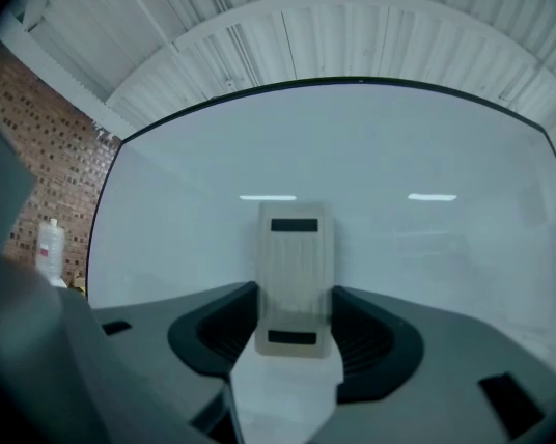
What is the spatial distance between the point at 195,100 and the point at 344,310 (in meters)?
2.131

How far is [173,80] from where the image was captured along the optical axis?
107.9cm

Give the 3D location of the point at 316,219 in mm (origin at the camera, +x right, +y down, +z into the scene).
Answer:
(24, -1, 96)

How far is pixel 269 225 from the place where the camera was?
9.8 centimetres

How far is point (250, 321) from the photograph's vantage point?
8.6cm

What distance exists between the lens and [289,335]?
3.34 inches

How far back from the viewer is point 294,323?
8.5cm

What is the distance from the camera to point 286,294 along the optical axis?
90 mm

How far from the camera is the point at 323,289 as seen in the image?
8.7 centimetres

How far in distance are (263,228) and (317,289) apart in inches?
1.93

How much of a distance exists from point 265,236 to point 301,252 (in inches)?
0.98

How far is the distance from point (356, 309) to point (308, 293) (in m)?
0.031

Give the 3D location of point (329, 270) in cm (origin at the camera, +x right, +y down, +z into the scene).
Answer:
(3.1, 3.0, 9.1)

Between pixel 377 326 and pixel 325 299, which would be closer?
pixel 377 326

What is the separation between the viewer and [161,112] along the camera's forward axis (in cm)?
151.3

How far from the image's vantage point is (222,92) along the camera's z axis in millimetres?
1272

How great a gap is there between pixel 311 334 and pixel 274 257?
0.169 ft

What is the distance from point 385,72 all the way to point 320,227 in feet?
5.592

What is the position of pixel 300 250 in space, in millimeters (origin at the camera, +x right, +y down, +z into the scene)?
(14, 18, 97)

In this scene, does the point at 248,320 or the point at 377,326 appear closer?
the point at 377,326

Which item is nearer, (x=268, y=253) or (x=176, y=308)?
(x=176, y=308)
